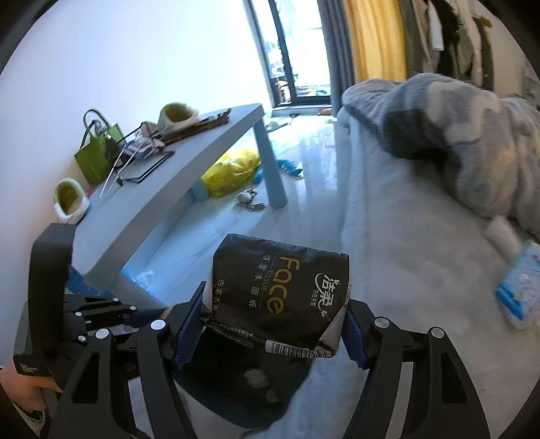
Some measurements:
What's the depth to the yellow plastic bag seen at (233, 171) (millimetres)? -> 1035 millimetres
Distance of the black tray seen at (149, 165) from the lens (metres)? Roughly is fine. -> 0.43 metres
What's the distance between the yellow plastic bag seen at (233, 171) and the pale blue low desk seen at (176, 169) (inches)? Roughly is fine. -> 27 inches
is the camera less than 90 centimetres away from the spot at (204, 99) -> no
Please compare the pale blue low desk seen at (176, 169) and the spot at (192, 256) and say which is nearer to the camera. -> the pale blue low desk seen at (176, 169)
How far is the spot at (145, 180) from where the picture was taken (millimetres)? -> 383 millimetres
